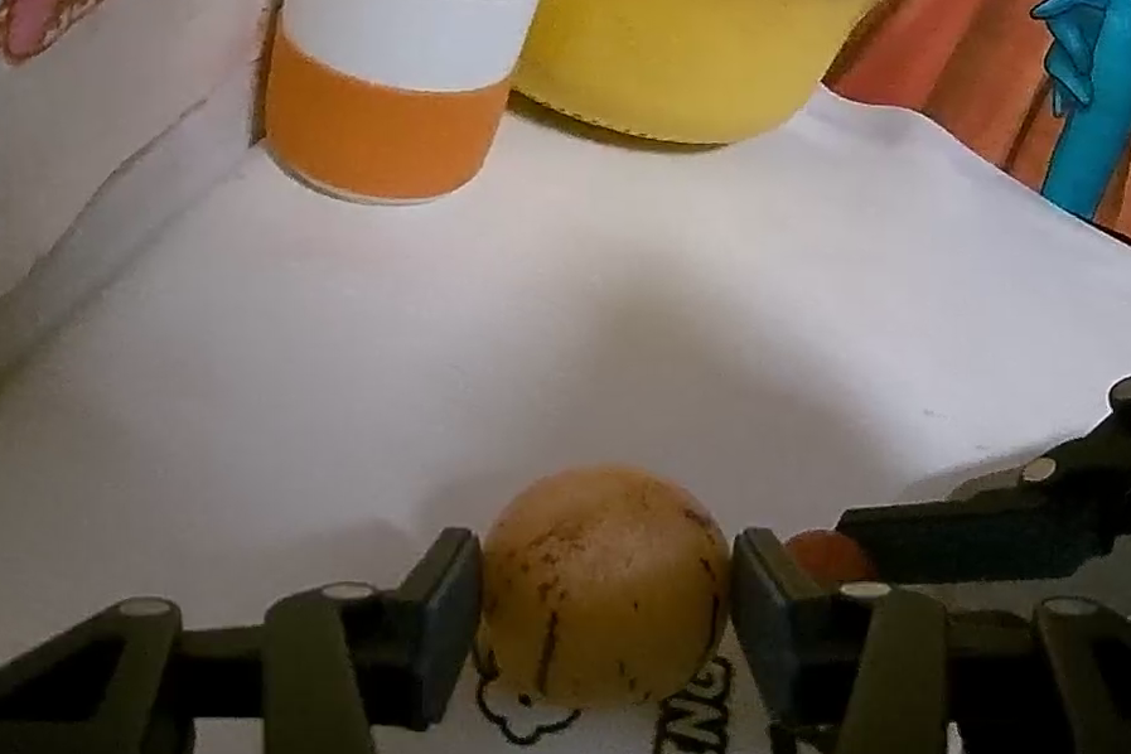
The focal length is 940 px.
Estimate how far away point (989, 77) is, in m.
0.73
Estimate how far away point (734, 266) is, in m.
0.33
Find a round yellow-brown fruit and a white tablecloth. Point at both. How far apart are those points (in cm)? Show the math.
Round yellow-brown fruit: pixel (604, 618), depth ≈ 14.5 cm
White tablecloth: pixel (724, 271), depth ≈ 32.1 cm
Gap across the image ≈ 7.8 cm
Depth gap = 32.1 - 14.5 = 17.6 cm
Total distance = √(gap across the image² + depth gap²) = √(7.8² + 17.6²) = 19.3 cm
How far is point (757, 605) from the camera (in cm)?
12.9
